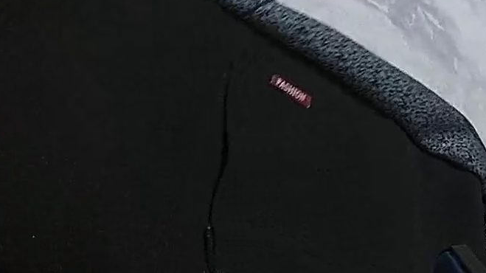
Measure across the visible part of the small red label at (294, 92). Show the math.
Actual span: about 2.2 cm
Edges: (271, 77), (311, 103)
Span in pixels = sqrt((311 - 271)^2 + (103 - 77)^2) = 48 px
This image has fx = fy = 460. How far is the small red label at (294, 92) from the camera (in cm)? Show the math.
Depth = focal length * actual span / span in pixels = 460 * 2.2 / 48 = 21.1 cm
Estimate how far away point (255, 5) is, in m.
0.204
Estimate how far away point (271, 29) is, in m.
0.206
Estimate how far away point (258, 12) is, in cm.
20.4
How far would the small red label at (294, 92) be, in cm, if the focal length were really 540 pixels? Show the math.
Depth = focal length * actual span / span in pixels = 540 * 2.2 / 48 = 24.8 cm
